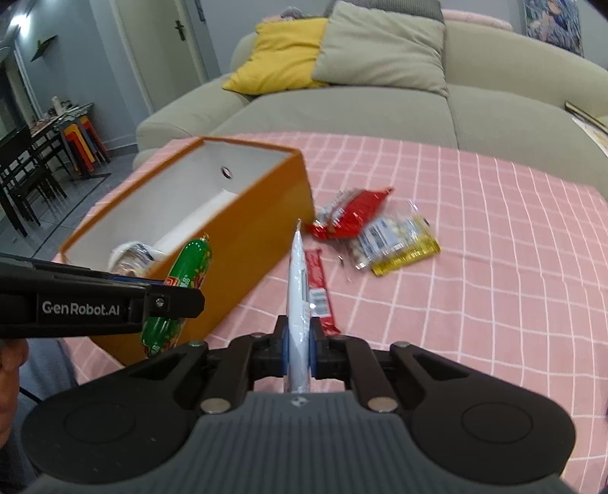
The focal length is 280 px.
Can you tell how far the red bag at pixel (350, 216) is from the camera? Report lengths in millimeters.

Approx. 327 mm.

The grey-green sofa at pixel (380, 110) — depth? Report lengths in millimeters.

Approx. 627 mm.

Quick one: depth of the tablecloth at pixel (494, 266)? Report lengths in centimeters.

Approx. 28.3 cm.

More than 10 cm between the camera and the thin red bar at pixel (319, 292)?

Yes.

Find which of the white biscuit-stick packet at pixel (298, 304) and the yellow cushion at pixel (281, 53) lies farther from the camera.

The yellow cushion.

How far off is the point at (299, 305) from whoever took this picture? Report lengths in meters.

Approx. 0.133 m.

